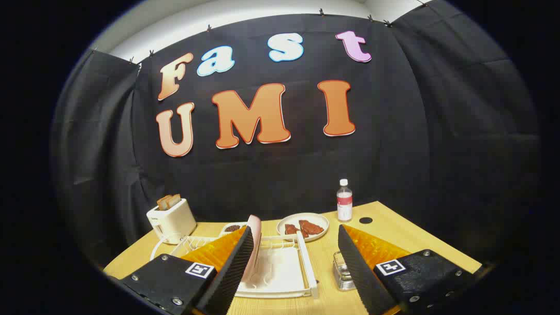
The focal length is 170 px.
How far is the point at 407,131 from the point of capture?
2.157ft

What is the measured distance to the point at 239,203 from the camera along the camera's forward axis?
30.84 inches

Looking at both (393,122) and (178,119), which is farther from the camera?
(178,119)

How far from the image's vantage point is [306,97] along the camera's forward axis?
70.5cm

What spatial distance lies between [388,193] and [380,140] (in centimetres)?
31.4

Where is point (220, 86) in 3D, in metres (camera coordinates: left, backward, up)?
(0.296, -0.721, 0.392)

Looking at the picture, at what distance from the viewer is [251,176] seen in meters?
0.76

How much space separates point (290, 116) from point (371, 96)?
16.36 inches

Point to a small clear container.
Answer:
[343, 272]

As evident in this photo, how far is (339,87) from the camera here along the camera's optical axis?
0.69 metres

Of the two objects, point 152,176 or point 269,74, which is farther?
point 152,176

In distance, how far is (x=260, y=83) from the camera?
708mm

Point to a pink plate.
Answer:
[254, 248]

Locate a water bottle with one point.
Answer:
(344, 200)

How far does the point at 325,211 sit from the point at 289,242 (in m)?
0.34

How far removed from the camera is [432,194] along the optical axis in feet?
1.97

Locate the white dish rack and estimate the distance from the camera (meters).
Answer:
(289, 276), 0.325 meters

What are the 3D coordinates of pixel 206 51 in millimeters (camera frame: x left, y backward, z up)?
(424, -699, 670)

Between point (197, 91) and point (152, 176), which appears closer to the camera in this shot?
point (197, 91)

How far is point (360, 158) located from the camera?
724 millimetres

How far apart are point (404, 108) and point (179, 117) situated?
115.4 centimetres
